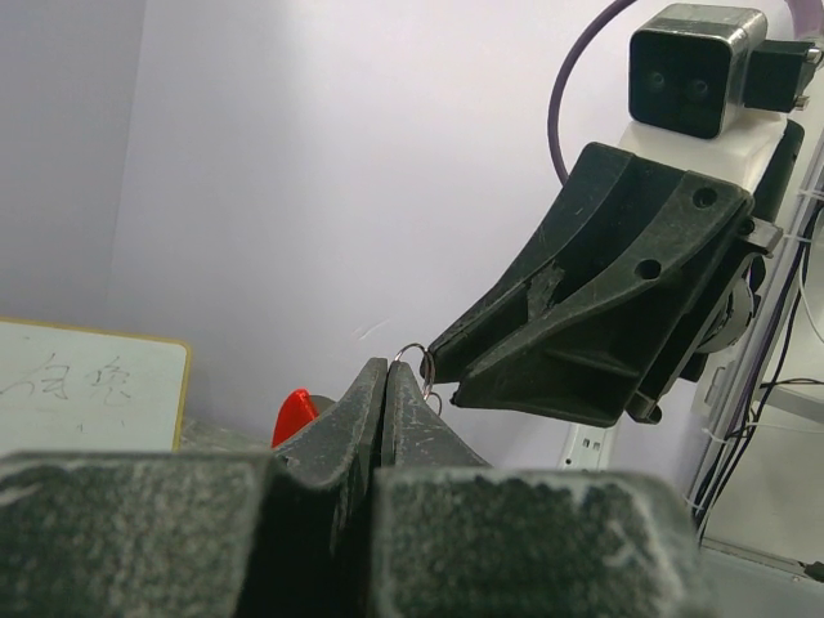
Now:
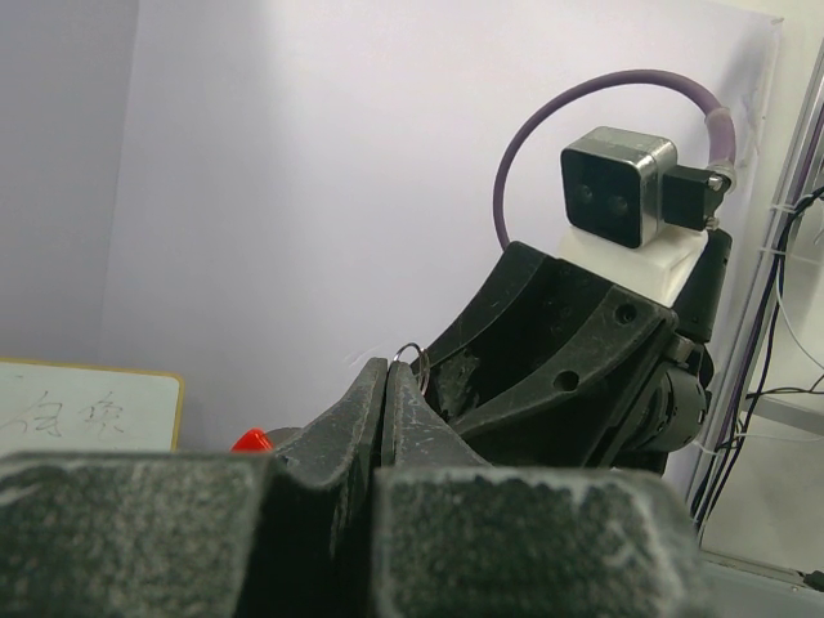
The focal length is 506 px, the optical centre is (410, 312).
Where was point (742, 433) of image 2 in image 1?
[753, 422]
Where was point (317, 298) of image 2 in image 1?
[327, 269]
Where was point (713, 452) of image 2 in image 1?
[723, 440]
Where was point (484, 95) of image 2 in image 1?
[507, 66]
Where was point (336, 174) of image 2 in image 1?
[351, 143]
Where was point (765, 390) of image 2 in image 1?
[780, 380]
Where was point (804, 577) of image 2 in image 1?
[804, 567]
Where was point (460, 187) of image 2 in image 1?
[478, 161]
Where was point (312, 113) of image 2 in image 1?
[328, 79]
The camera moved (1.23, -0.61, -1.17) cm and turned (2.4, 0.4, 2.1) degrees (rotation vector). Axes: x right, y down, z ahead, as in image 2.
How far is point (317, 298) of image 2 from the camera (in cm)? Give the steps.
Same point in image 1: (327, 269)
Lens distortion: small
Without the rotation = (327, 269) rotated by (-2.4, -0.4, -2.1) degrees = (322, 293)
Parallax in x = 322 - 317 = 5 px, too small to triangulate
Depth ≈ 81.8 cm
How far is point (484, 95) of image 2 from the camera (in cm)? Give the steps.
Same point in image 1: (507, 66)
Lens distortion: small
Without the rotation = (507, 66) rotated by (-2.4, -0.4, -2.1) degrees = (493, 89)
Parallax in x = 493 - 484 = 9 px, too small to triangulate
Depth ≈ 75.4 cm
